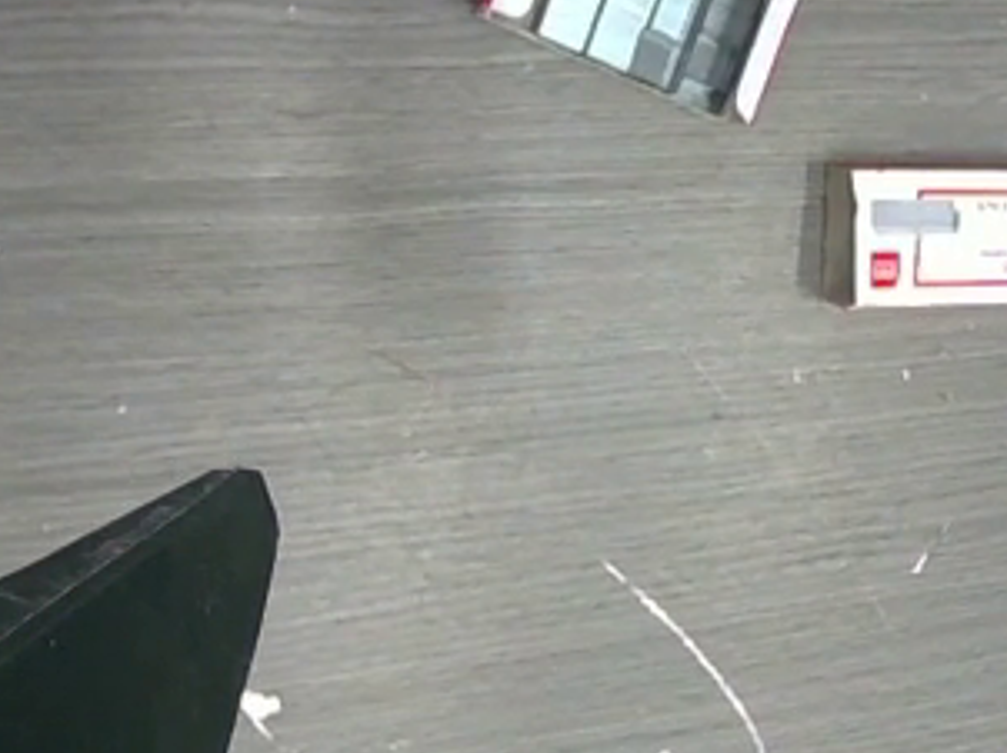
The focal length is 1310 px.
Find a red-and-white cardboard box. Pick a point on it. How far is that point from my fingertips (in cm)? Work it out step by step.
Where the fingertips would meet: pixel (644, 501), depth ≈ 14.9 cm
Red-and-white cardboard box: pixel (941, 238), depth ≈ 35.5 cm
Forward = object depth − fingertip depth = 35.5 − 14.9 = 20.6 cm
Right of the fingertips ≈ 7.8 cm
Down from the fingertips ≈ -4.8 cm
Distance = √(forward² + right² + down²) = √(20.6² + 7.8² + (-4.8)²) = 22.5 cm
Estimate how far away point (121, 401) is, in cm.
30.8
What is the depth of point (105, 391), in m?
0.31
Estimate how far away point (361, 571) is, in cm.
33.3
